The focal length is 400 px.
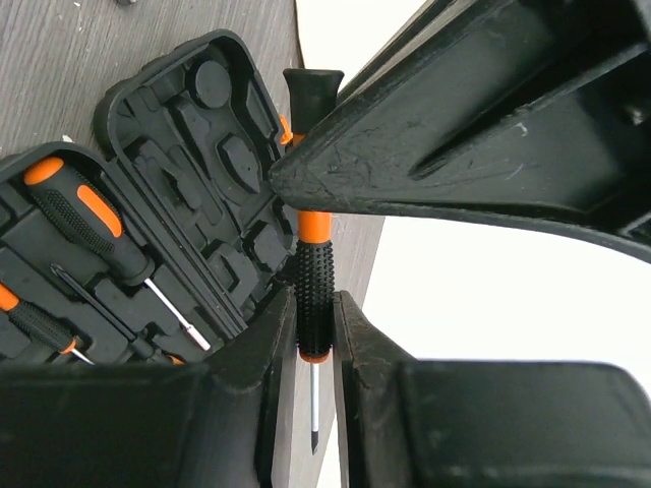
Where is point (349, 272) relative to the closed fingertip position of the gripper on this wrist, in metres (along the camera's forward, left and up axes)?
(0.460, -0.047, -0.019)

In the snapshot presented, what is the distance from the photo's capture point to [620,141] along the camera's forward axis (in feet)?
0.297

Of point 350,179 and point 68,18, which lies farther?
point 68,18

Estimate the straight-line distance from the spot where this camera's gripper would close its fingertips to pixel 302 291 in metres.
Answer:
0.024

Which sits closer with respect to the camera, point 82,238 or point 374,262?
point 82,238

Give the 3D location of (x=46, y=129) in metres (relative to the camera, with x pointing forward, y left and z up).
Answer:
(0.238, 0.165, 0.072)

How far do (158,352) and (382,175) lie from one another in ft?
0.856

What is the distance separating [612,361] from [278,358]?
0.597 meters

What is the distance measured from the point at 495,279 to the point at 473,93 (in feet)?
1.879

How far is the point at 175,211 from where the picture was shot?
0.292 metres

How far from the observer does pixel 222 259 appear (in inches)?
13.72

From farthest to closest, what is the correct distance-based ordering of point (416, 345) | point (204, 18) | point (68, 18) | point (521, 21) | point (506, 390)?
point (416, 345) → point (204, 18) → point (68, 18) → point (521, 21) → point (506, 390)

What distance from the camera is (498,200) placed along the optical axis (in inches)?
4.03

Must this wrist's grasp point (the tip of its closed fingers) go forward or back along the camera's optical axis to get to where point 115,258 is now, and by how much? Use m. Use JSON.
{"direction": "forward", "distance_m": 0.110}

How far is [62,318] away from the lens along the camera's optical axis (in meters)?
0.242

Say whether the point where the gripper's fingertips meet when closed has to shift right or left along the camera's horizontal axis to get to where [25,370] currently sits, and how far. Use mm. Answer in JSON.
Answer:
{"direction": "left", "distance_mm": 23}

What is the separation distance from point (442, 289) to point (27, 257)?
21.83 inches

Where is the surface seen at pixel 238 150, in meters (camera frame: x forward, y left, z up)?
(0.343, 0.070, 0.084)

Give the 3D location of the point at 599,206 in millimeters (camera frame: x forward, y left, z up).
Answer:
(99, -70, 10)

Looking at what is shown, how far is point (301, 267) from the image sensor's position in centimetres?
12.4

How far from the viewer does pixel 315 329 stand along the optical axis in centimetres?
13.0

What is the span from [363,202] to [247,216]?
29.0 cm

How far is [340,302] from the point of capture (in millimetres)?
126

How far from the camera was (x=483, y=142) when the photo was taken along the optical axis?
0.093m

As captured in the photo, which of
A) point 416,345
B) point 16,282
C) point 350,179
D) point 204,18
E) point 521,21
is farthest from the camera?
point 416,345

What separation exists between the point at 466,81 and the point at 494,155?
0.062 ft

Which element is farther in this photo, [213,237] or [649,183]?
[213,237]
